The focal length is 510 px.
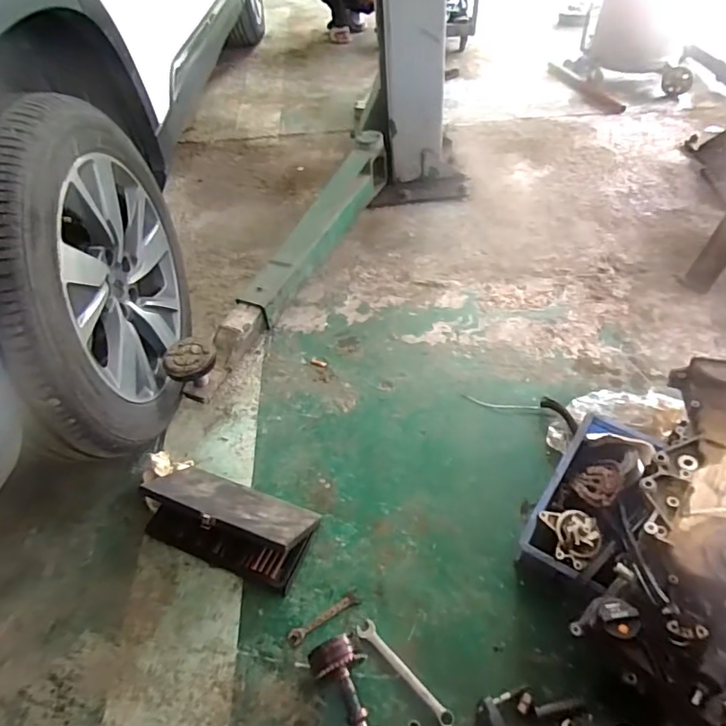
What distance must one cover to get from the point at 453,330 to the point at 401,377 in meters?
0.191

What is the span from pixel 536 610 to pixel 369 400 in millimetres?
547

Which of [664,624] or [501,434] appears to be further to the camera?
[501,434]

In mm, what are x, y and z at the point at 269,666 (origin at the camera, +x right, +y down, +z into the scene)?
(-156, 507, 847)

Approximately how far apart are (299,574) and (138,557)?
308mm

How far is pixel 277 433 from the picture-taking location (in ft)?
3.813

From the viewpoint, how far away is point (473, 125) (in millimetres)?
2035

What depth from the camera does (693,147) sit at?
174.3 cm

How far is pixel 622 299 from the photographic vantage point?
1333mm

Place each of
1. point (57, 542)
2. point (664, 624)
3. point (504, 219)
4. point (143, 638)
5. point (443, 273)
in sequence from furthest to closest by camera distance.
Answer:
1. point (504, 219)
2. point (443, 273)
3. point (57, 542)
4. point (143, 638)
5. point (664, 624)

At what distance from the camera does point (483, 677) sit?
32.84 inches

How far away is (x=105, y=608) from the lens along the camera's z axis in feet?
2.980

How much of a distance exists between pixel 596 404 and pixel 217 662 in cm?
87.5

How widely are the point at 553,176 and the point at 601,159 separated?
0.697 ft

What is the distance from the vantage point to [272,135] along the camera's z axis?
2.147 meters

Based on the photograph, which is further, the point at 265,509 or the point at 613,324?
the point at 613,324

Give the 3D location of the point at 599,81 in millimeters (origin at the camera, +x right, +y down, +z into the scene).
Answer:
(994, -1186, 2135)

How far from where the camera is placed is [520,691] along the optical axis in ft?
2.534

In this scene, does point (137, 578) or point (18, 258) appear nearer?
point (18, 258)

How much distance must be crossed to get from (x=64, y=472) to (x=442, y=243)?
1.164 meters

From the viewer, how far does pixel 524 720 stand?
753 millimetres

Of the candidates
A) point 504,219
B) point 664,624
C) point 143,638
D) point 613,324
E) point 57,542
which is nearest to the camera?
point 664,624

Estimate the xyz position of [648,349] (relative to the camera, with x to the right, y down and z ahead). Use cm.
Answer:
(68.6, -3.2, 122.0)
